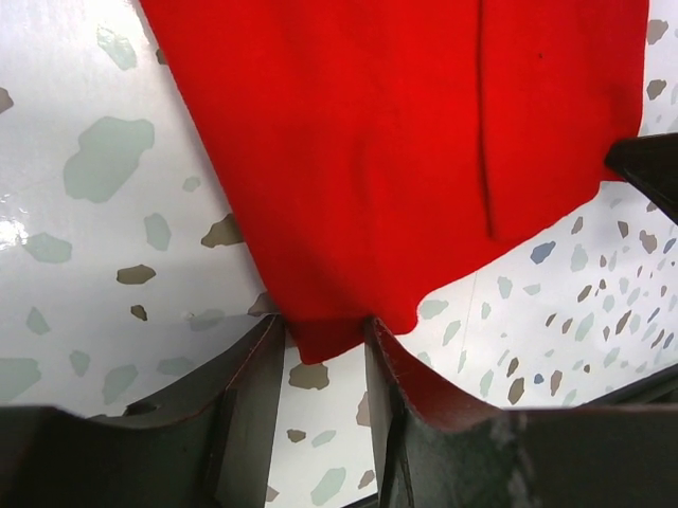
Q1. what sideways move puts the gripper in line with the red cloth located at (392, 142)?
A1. Roughly 2.5 cm to the right.

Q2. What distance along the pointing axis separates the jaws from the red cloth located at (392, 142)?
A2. Approximately 5.0 cm.

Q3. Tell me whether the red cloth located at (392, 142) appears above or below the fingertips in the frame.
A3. The red cloth located at (392, 142) appears above the fingertips in the frame.

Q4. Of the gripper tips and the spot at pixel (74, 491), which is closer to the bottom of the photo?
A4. The spot at pixel (74, 491) is nearer the bottom of the photo than the gripper tips.

